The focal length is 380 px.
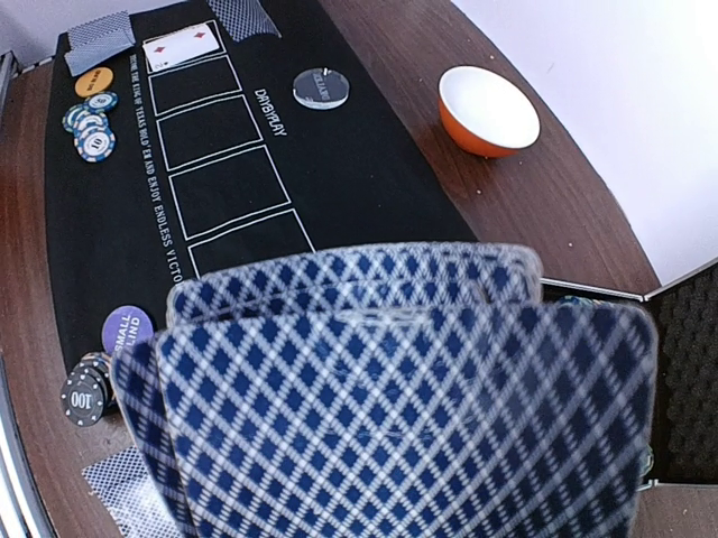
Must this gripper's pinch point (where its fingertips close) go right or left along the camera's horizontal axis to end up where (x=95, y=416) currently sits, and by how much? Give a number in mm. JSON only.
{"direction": "left", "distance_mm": 184}

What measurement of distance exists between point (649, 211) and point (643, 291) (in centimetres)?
10.6

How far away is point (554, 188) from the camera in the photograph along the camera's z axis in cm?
40.8

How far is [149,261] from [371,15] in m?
0.446

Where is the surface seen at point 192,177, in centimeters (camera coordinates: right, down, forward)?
(-15.4, -7.9, 31.1)

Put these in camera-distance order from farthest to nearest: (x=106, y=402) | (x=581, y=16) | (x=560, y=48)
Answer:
(x=560, y=48) → (x=581, y=16) → (x=106, y=402)

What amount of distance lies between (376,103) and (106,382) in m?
0.363

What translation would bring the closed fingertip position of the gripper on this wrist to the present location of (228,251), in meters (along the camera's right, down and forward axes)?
(-0.111, -0.067, 0.200)

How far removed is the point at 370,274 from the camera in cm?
6.0

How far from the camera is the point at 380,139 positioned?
366 mm

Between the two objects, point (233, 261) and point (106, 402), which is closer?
point (106, 402)

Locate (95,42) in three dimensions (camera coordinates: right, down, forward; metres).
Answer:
(-0.337, -0.282, 0.336)

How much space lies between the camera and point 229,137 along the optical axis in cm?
33.5

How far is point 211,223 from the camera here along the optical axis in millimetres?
299

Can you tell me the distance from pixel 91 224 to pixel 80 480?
21.5cm

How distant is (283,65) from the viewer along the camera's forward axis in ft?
1.260

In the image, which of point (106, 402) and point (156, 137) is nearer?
point (106, 402)

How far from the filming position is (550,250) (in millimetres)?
371

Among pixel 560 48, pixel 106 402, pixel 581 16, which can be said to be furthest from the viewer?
pixel 560 48

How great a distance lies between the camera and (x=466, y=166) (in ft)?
1.268

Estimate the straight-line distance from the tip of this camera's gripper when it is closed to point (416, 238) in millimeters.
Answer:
247

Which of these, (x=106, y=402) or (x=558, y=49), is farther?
(x=558, y=49)

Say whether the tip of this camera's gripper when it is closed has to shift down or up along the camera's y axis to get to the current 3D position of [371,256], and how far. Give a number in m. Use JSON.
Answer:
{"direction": "up", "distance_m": 0.056}

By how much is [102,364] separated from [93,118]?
0.259 metres

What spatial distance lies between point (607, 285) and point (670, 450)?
198 mm

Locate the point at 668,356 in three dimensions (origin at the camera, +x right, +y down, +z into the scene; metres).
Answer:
(0.314, 0.094, 0.298)

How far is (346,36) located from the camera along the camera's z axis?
43.4 cm
